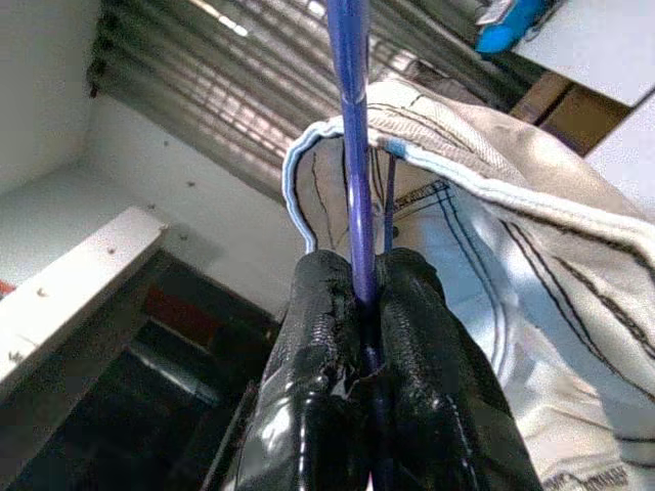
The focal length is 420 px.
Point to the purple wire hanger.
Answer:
(348,123)

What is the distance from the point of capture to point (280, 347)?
6.7 centimetres

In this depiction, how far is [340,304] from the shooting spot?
0.072 metres

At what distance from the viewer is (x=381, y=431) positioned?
6.2cm

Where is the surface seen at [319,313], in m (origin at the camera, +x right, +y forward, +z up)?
(-0.002, 0.069, -0.012)

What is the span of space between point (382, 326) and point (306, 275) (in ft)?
0.061

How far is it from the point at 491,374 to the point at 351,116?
0.160 feet

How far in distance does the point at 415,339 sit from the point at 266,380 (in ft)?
0.077

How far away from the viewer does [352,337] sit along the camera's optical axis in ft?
0.220

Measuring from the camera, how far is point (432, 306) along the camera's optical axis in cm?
7.1

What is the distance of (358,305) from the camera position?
7.7 cm

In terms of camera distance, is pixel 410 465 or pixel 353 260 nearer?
pixel 410 465

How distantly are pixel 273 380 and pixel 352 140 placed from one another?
0.044 meters

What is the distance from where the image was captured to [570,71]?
0.838 m

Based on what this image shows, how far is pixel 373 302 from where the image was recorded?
77 mm

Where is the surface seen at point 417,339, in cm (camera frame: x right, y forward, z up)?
(1.3, 6.4, -1.5)
